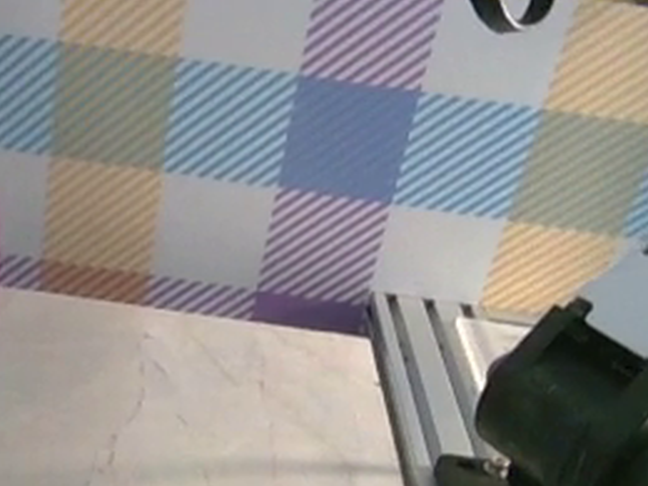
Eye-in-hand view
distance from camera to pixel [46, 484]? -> 508 millimeters.
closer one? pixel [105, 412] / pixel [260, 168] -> Pixel [105, 412].
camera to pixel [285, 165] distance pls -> 751 millimeters.
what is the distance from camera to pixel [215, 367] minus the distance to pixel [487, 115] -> -100 millimeters.
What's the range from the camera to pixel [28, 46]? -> 695 millimeters.
